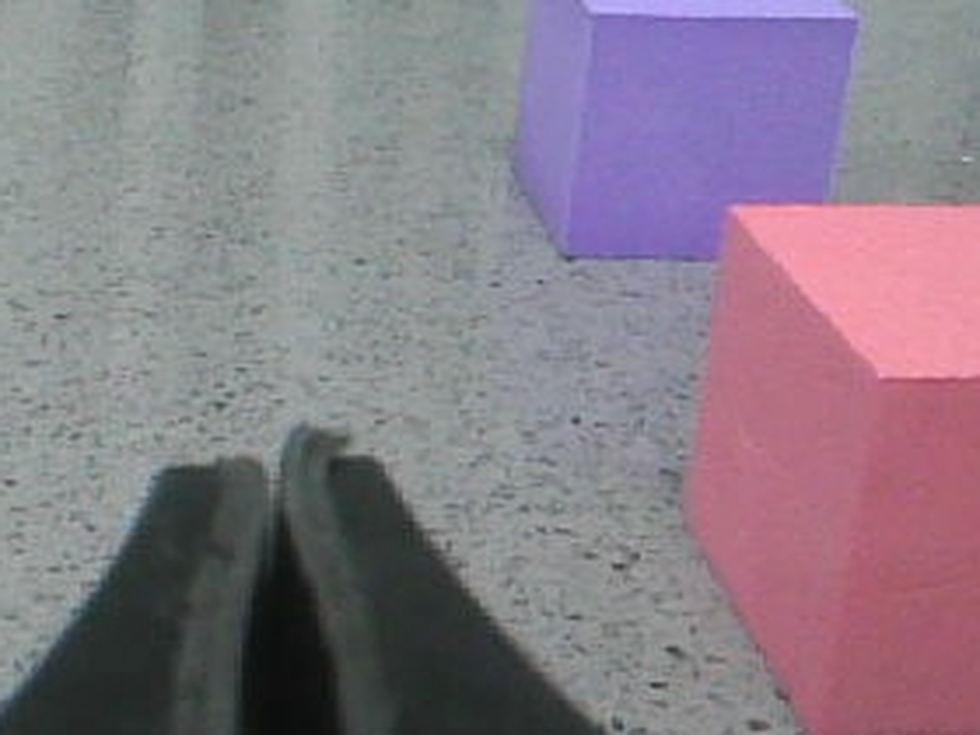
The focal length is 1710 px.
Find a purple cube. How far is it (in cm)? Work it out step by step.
Pixel: (687, 75)
Endpoints: (521, 97), (843, 111)
Apparent size = sqrt((843 - 521)**2 + (111 - 97)**2) = 322 px
True size ~ 7.8 cm
Distance from the camera = focal length * true size / apparent size = 1710 * 7.8 / 322 = 41.4 cm
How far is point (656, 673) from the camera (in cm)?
25.8
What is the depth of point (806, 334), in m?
0.248
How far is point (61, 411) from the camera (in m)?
0.326
